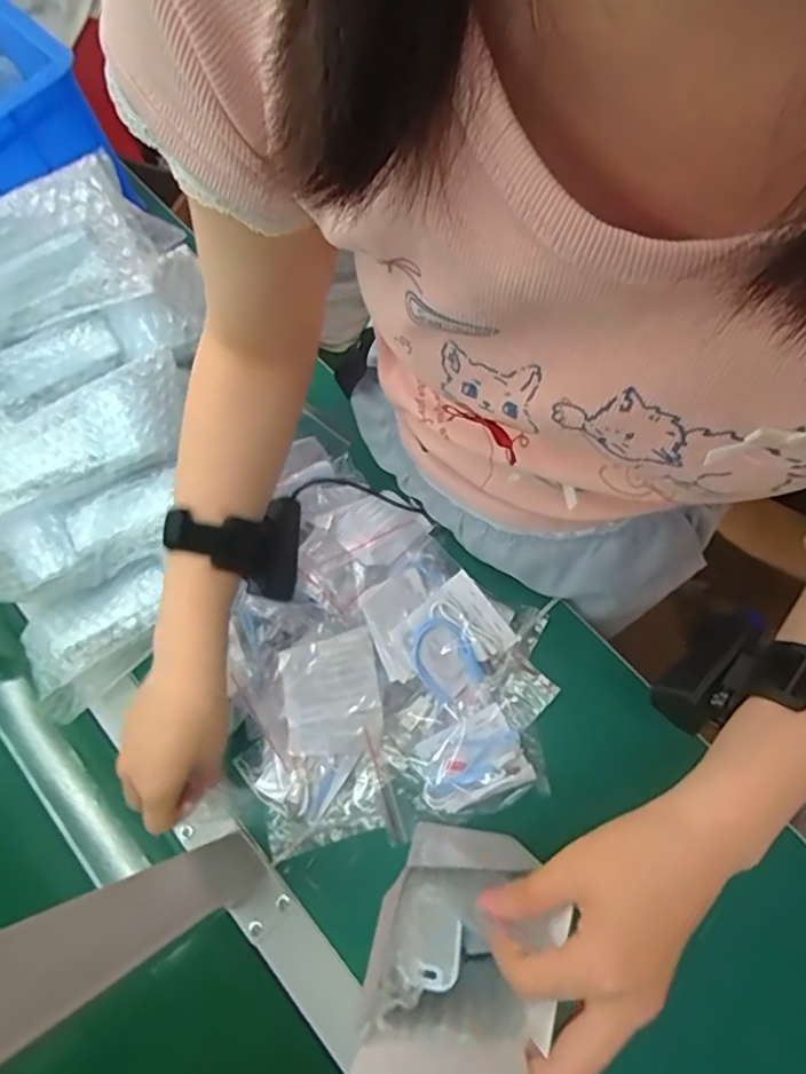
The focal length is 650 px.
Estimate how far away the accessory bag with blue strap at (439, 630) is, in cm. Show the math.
Endpoints: (382, 580), (481, 684)
Physical span ≈ 10.9 cm
Span in pixels = √((481 − 382)² + (684 − 580)²) = 144 px
Depth = focal length × physical span / span in pixels = 650 × 10.9 / 144 = 49.2 cm
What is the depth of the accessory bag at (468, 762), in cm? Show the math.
Endpoints: (418, 799), (534, 740)
Physical span ≈ 9.7 cm
Span in pixels = √((534 − 418)² + (799 − 740)²) = 130 px
Depth = focal length × physical span / span in pixels = 650 × 9.7 / 130 = 48.5 cm
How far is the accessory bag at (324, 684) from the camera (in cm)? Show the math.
Endpoints: (331, 636), (330, 757)
Physical span ≈ 8.9 cm
Span in pixels = √((331 − 330)² + (757 − 636)²) = 121 px
Depth = focal length × physical span / span in pixels = 650 × 8.9 / 121 = 47.8 cm
